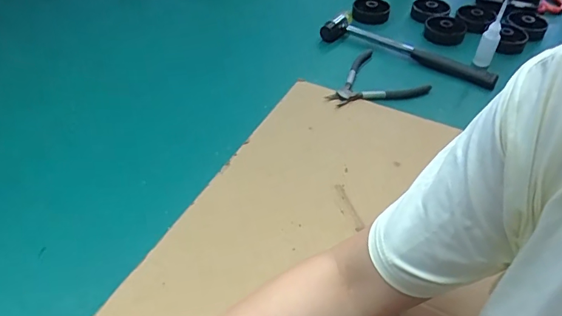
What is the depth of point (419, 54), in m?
0.677
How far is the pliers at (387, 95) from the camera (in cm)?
63.9
